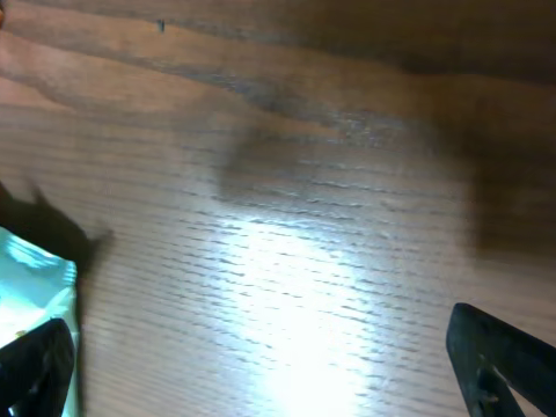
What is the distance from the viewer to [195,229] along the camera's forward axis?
13.7cm

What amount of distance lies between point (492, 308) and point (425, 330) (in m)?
0.021

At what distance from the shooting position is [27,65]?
135 mm

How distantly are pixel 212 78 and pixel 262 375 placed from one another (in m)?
0.114

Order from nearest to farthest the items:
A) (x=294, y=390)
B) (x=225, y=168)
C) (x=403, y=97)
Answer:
(x=403, y=97) < (x=225, y=168) < (x=294, y=390)

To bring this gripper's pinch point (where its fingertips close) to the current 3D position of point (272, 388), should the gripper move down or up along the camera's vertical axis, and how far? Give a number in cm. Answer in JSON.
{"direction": "down", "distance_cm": 3.8}

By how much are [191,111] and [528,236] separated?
107mm

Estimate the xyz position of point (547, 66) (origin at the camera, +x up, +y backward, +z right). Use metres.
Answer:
(0.035, -0.096, 0.065)

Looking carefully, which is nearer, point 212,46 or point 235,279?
point 212,46

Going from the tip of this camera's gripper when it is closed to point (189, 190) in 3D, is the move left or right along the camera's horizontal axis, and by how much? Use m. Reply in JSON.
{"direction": "left", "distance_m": 0.024}

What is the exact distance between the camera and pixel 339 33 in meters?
0.105

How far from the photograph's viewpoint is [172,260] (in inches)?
5.69

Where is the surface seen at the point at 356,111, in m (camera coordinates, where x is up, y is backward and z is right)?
(0.028, -0.110, 0.022)

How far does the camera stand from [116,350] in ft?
0.556

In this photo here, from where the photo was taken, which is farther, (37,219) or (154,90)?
(37,219)

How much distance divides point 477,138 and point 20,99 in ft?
0.530

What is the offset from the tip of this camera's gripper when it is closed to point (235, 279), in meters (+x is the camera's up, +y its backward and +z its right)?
(0.008, -0.045, -0.009)

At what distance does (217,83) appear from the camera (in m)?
0.118

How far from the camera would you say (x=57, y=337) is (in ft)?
0.265

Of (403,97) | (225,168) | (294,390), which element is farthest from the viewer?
(294,390)

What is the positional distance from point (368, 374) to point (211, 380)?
0.218 feet

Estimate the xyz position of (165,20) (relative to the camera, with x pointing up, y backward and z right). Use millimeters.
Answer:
(60, -116, -36)

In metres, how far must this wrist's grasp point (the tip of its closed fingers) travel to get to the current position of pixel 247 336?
0.054

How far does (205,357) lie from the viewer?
15.6cm

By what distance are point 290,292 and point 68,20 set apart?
0.123 metres

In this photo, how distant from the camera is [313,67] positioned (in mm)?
109

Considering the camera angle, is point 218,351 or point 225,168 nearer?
point 225,168
